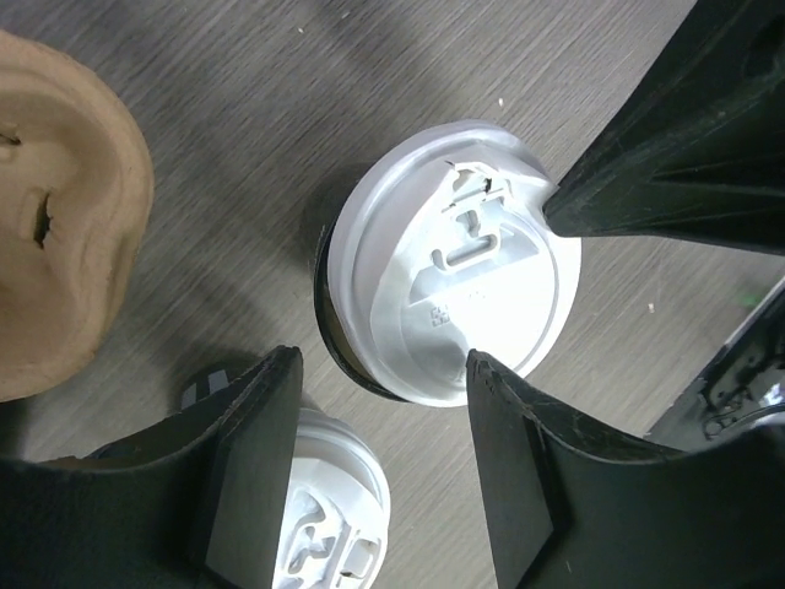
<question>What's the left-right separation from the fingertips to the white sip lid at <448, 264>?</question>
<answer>0.8 in to the right, roughly.</answer>
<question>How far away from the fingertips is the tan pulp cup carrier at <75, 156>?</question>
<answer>Around 5.0 in to the tan pulp cup carrier.</answer>
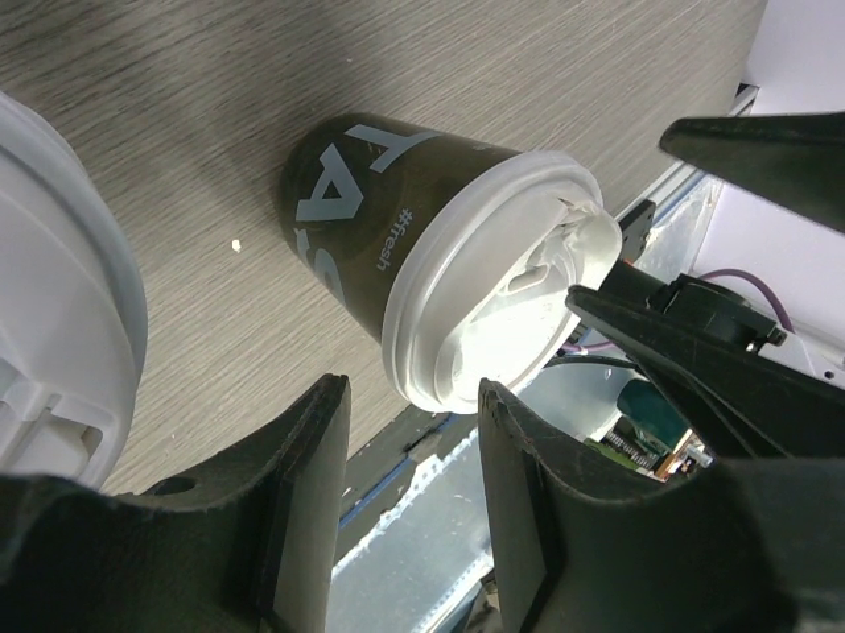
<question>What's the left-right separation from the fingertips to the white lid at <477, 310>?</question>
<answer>0.7 in to the right, roughly.</answer>
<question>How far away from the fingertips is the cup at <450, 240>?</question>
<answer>Around 1.7 in to the cup at <450, 240>.</answer>
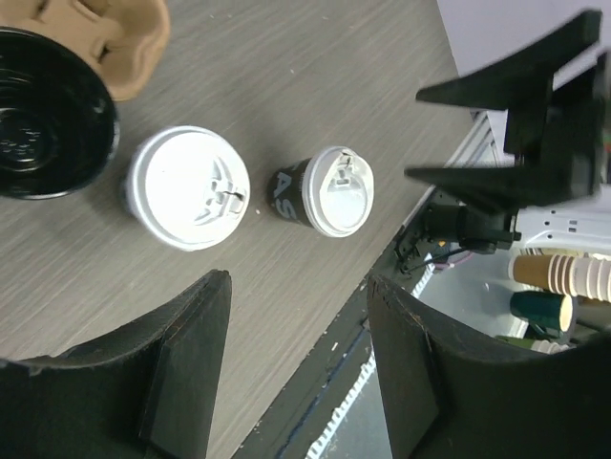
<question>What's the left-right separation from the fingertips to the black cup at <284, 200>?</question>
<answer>0.7 in to the left, roughly.</answer>
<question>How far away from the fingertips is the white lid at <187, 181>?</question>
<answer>Around 5.9 in to the white lid at <187, 181>.</answer>
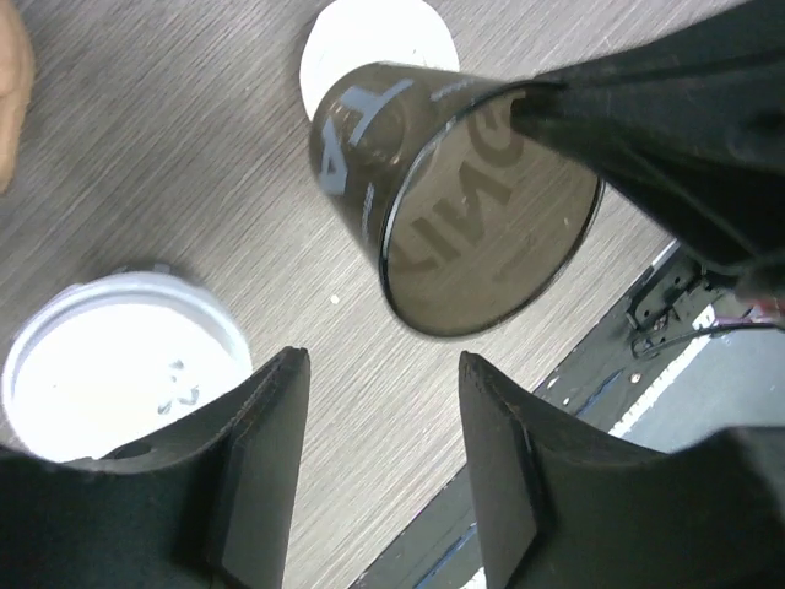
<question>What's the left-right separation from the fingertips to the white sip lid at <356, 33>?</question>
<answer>0.6 in to the left, roughly.</answer>
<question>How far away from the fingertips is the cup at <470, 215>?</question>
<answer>Around 2.7 in to the cup at <470, 215>.</answer>
